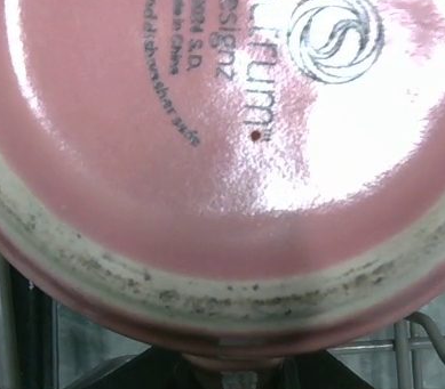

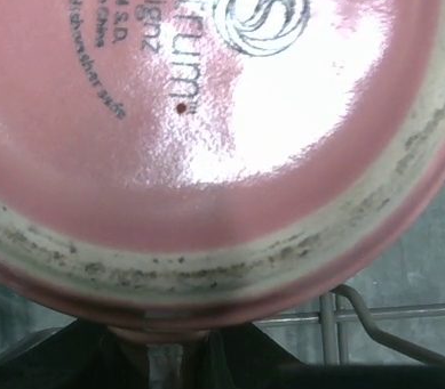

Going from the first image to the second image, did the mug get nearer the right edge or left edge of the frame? Left edge
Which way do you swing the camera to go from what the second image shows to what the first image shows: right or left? Left
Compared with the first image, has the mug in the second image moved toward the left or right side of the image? Left
